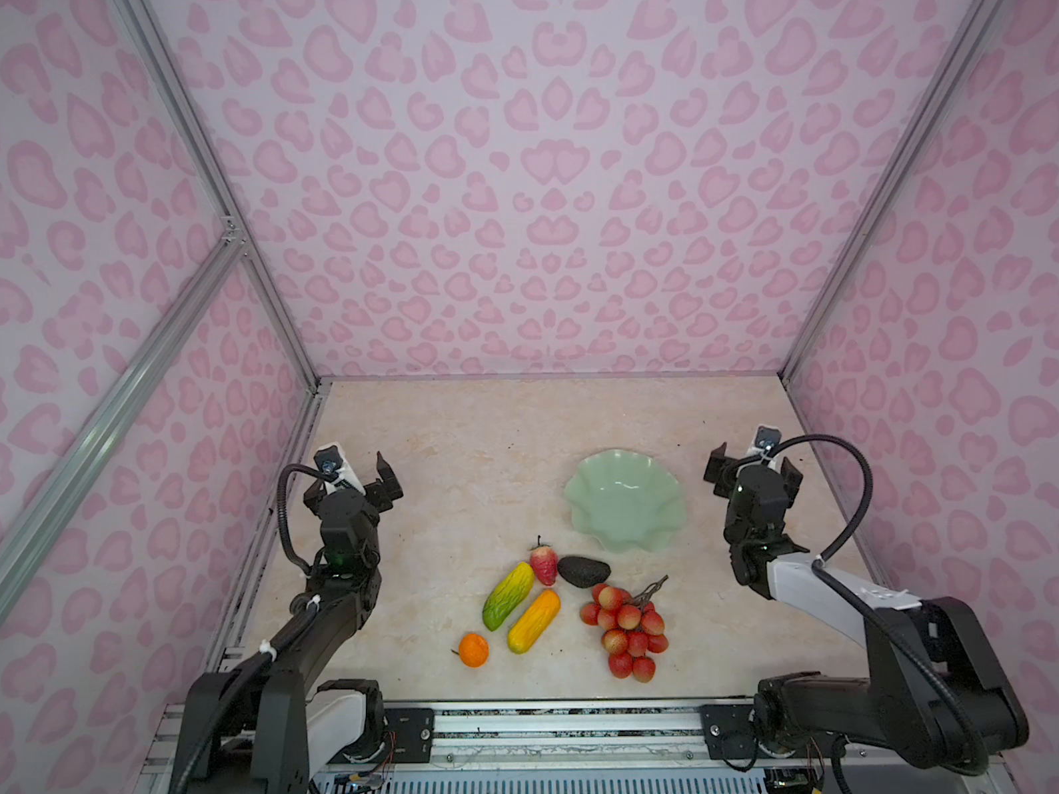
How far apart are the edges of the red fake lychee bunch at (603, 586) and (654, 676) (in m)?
0.157
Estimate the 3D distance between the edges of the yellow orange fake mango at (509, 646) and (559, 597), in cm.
11.3
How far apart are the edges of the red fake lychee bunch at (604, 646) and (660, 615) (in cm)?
10.6
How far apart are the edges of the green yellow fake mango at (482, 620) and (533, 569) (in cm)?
12.0
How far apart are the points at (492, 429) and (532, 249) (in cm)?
40.0
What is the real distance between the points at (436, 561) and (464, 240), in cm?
63.2
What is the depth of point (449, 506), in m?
1.013
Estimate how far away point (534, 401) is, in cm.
119.1
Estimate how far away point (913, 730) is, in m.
0.426
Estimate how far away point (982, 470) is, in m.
0.766
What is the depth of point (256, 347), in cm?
104.8
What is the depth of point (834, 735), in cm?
74.5
